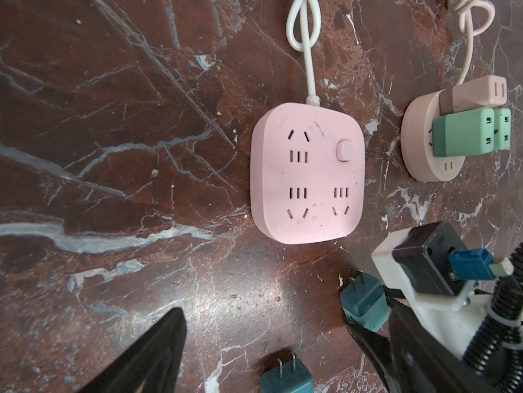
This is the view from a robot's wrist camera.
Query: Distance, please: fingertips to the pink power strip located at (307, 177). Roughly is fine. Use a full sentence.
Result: The pink power strip located at (307, 177) is located 10cm from the end effector's fingertips.
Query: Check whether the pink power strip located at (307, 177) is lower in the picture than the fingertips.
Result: No.
